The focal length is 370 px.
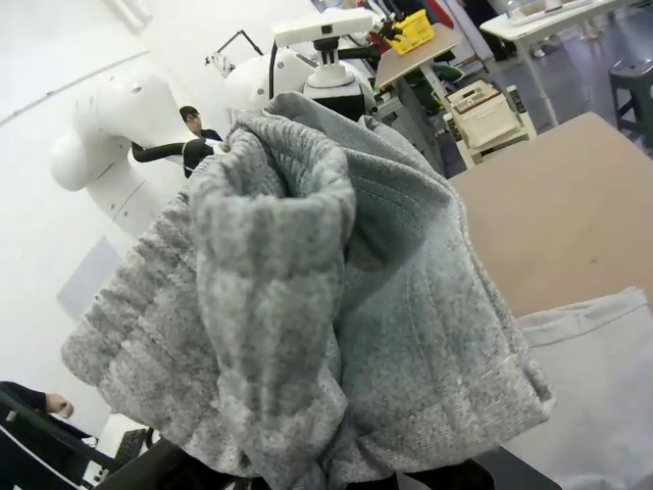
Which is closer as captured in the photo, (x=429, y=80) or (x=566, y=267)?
(x=566, y=267)

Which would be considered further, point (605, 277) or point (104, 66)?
point (104, 66)

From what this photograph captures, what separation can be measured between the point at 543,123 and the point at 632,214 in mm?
2300

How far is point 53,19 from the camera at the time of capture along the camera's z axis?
257.5cm

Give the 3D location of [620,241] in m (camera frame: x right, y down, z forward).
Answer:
(0.377, -0.017, 0.367)

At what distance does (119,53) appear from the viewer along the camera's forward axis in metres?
3.309

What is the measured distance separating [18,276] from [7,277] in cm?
9.5

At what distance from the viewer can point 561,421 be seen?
0.285m

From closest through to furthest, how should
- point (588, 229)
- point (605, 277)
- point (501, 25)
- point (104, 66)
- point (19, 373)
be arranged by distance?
point (605, 277), point (588, 229), point (501, 25), point (19, 373), point (104, 66)

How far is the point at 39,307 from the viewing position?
6.672ft

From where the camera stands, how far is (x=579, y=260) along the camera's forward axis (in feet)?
1.309

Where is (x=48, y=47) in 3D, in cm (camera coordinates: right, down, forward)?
(-283.0, -210.4, 252.7)

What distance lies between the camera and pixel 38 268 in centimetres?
213.8

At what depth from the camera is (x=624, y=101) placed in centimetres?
156.1

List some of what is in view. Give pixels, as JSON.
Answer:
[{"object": "ribbed waistband", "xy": [275, 296]}]

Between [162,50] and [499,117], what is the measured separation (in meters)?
3.855

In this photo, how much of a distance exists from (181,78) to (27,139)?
2043 mm

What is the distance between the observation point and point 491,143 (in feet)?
5.290
